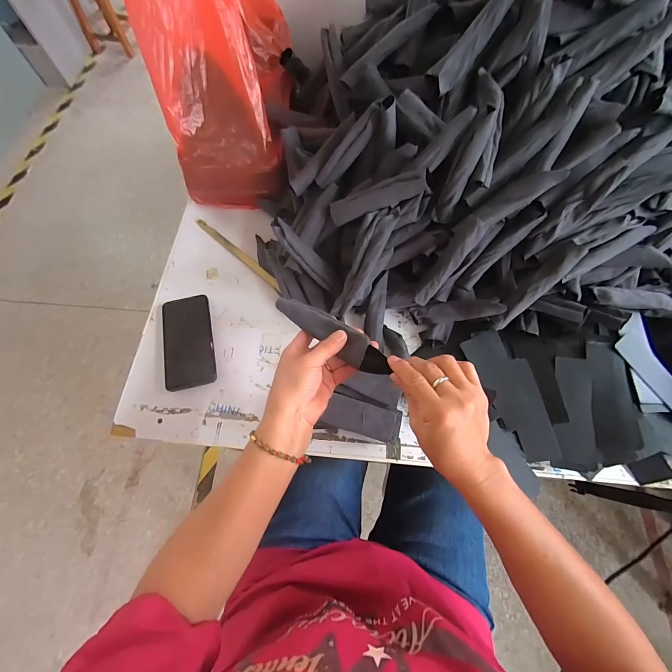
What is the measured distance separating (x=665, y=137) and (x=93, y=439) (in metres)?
1.67

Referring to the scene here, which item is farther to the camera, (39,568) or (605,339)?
(39,568)

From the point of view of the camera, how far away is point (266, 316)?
574 millimetres

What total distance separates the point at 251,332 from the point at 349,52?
49.2 centimetres

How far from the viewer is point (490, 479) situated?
311 millimetres

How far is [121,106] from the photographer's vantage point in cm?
189.8

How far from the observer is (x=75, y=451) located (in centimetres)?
119.4

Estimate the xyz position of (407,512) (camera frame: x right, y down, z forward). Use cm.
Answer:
(11.9, 29.2, 53.0)

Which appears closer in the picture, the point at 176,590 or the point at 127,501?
the point at 176,590

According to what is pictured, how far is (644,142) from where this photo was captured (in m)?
0.42

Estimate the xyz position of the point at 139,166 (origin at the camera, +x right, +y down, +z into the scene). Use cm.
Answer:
(-111.8, -96.3, 182.0)

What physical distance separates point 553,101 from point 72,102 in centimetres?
271.3

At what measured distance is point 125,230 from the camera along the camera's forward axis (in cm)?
169.3

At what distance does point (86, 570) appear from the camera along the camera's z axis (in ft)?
3.45

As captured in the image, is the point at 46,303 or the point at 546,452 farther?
the point at 46,303

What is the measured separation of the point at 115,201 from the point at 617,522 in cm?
270.8

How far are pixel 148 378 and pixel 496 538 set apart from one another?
1.726ft

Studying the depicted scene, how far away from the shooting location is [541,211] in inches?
17.90

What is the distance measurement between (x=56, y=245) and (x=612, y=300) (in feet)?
7.03

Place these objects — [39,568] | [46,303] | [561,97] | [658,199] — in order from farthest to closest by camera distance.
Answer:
[46,303]
[39,568]
[658,199]
[561,97]

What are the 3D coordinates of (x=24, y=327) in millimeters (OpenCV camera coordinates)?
(-1387, -38, 1429)

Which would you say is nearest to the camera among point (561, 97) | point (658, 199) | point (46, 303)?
point (561, 97)

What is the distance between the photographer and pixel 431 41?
18.26 inches
